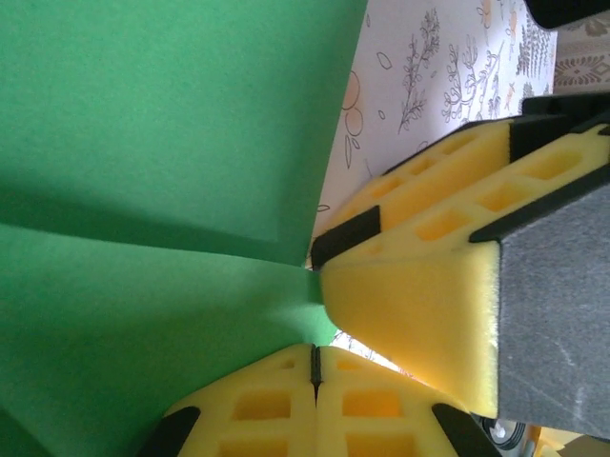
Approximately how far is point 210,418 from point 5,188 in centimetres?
4.5

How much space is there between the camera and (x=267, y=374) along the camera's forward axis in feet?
0.24

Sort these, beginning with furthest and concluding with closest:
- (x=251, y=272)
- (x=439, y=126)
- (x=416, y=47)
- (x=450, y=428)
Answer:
(x=439, y=126)
(x=416, y=47)
(x=251, y=272)
(x=450, y=428)

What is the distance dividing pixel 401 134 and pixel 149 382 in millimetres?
119

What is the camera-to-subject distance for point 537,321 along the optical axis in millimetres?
62

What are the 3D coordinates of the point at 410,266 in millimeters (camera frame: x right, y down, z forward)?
(19, 7, 68)

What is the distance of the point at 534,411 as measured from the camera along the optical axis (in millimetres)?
68

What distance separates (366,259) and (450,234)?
0.02 m

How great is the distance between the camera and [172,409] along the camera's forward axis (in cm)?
6.4

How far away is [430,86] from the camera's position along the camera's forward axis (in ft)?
0.51

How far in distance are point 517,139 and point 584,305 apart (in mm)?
54

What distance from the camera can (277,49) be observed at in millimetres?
86

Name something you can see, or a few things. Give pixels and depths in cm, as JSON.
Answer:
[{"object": "bright-green square paper sheet", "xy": [162, 124], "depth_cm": 6.4}]

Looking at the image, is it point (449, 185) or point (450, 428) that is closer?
point (450, 428)

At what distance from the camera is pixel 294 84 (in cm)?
9.1

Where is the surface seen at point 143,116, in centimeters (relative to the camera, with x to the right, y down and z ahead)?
(-2.8, -1.9, 6.2)

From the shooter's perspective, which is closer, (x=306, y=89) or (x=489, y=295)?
(x=489, y=295)

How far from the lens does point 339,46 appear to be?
0.10 meters
